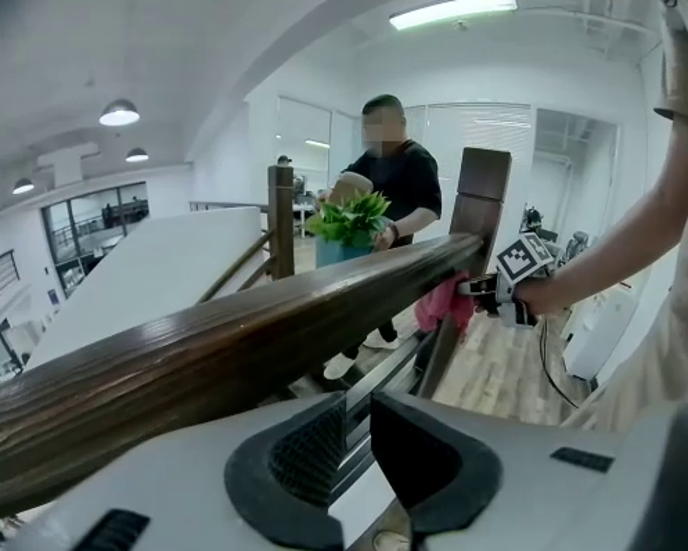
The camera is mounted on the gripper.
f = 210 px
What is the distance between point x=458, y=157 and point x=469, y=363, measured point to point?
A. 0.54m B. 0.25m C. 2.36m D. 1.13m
C
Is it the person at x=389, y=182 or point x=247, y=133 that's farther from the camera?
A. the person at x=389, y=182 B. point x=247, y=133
B
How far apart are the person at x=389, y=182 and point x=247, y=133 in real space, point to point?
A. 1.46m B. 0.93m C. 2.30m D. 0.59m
C
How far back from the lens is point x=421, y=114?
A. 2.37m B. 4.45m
A
